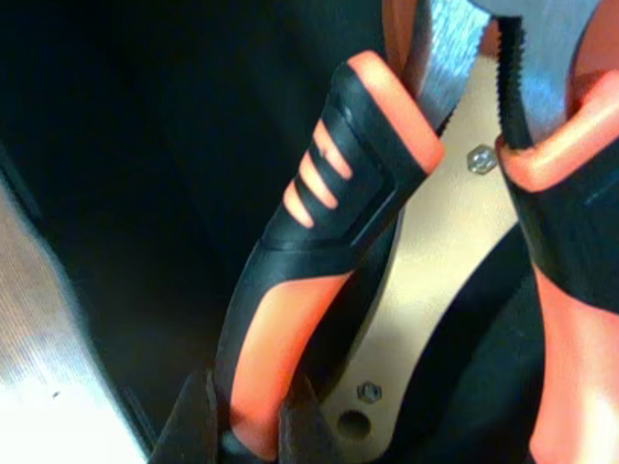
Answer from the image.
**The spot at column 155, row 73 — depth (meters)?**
Roughly 0.156 meters

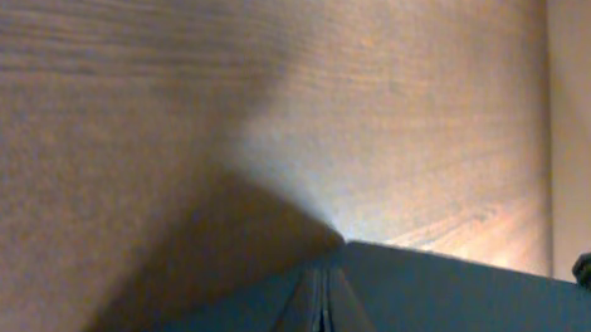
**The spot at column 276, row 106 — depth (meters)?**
Roughly 0.267 meters

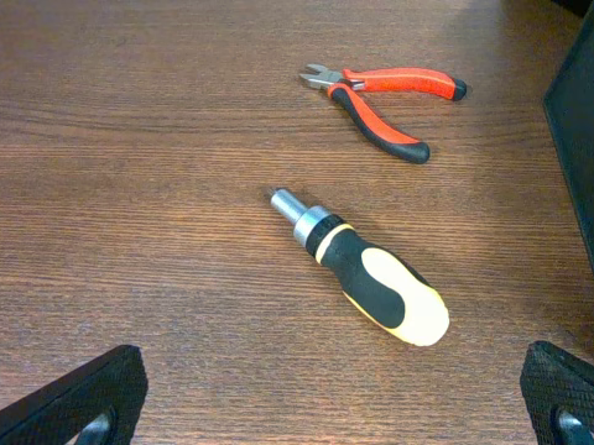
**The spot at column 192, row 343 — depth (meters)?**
Roughly 0.200 meters

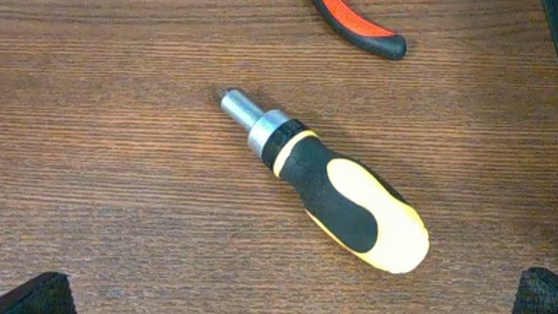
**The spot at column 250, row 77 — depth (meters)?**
Roughly 0.241 meters

